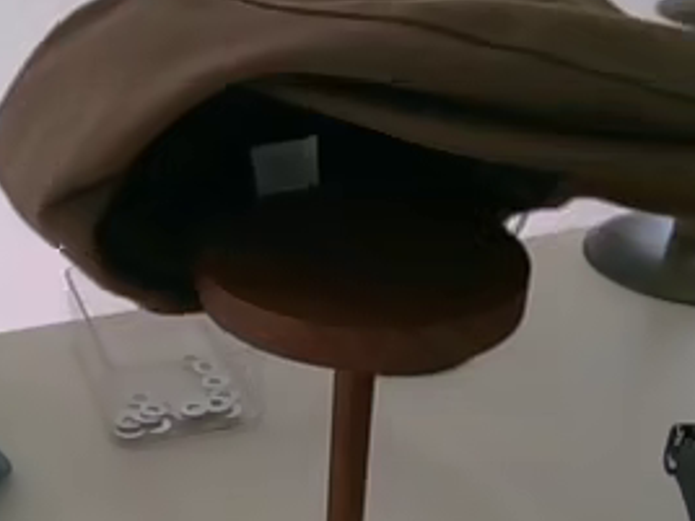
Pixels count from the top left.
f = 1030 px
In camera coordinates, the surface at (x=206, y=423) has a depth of 59.8 centimeters.
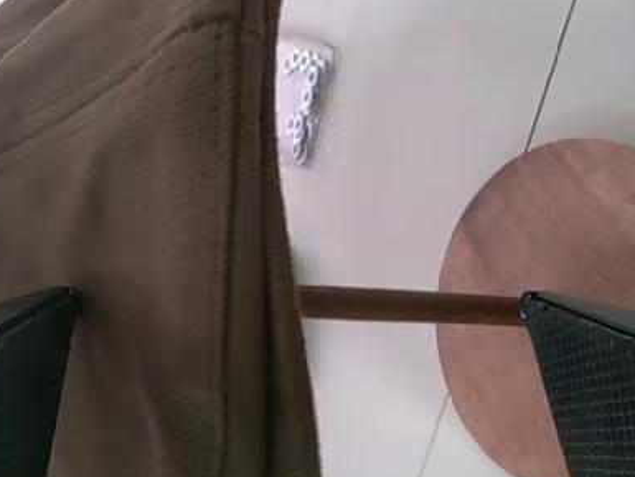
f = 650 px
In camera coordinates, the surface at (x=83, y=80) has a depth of 10.1 centimeters.
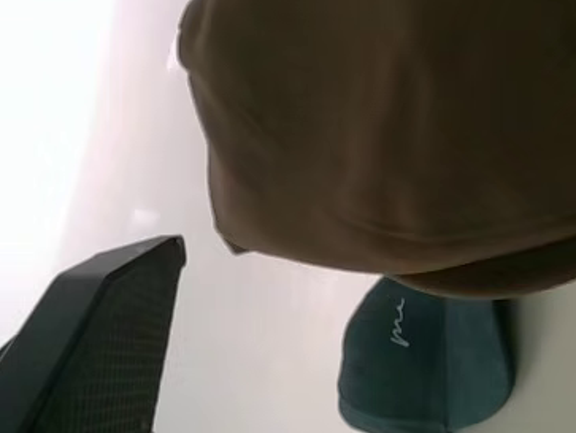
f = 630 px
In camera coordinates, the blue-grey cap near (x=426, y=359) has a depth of 54.4 centimeters.
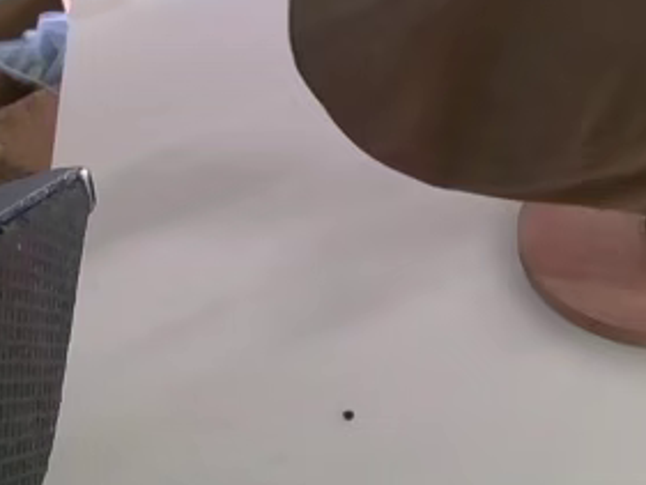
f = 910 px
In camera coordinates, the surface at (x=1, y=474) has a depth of 7.5 centimeters.
